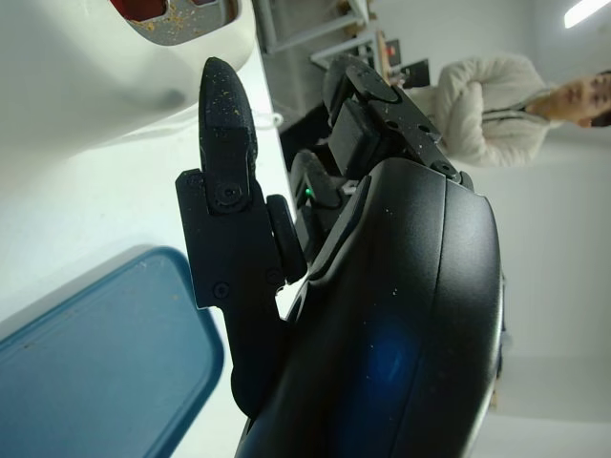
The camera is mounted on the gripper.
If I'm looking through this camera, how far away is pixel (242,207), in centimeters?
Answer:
~7.8 centimeters
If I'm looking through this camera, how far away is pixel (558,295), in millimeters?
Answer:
~3316 millimeters
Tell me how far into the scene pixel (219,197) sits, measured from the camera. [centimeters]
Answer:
~7.8 centimeters
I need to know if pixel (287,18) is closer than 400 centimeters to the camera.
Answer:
yes
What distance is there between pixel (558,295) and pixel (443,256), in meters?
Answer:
~4.539 meters
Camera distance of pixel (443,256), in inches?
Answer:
~2.6 inches
